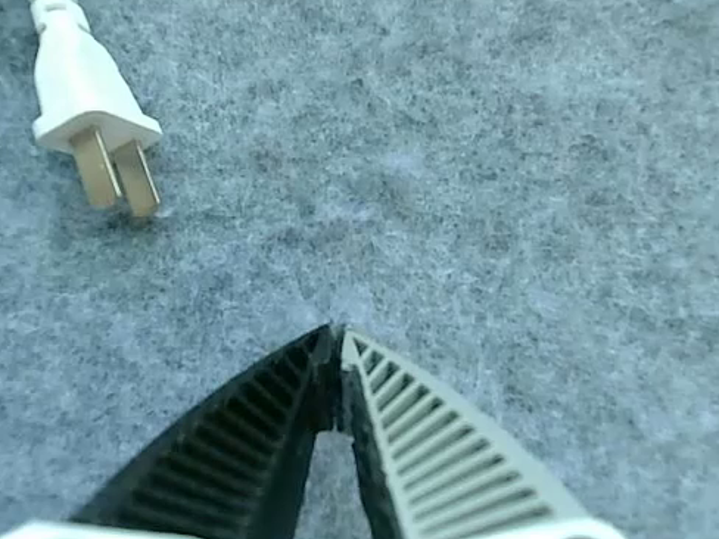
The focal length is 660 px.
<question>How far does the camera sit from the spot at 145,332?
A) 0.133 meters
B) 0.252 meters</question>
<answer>A) 0.133 meters</answer>
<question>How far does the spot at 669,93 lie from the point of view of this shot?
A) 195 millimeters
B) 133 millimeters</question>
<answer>B) 133 millimeters</answer>
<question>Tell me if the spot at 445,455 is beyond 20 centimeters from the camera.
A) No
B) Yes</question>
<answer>A) No</answer>
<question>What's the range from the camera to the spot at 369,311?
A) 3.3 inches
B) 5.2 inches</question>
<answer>B) 5.2 inches</answer>
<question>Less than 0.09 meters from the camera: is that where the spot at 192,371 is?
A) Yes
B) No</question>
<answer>B) No</answer>
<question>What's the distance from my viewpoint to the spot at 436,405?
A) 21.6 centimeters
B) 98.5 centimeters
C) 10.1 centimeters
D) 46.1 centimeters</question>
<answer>C) 10.1 centimeters</answer>
